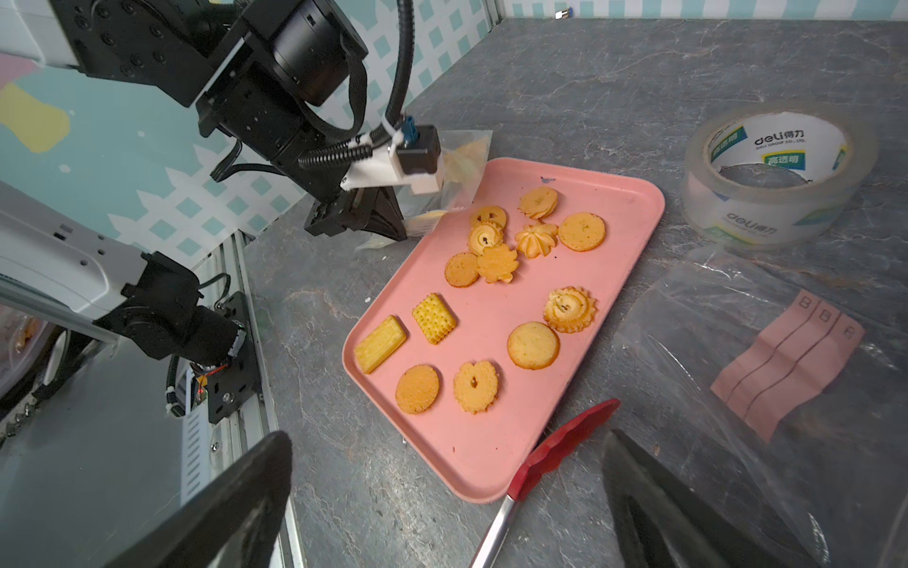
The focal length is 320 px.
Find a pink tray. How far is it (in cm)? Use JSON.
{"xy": [474, 448], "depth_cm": 25.1}
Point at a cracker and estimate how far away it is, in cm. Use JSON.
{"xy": [386, 338], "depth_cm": 33.6}
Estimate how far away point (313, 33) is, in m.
0.223
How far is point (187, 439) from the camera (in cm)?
39.2
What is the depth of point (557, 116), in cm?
43.0
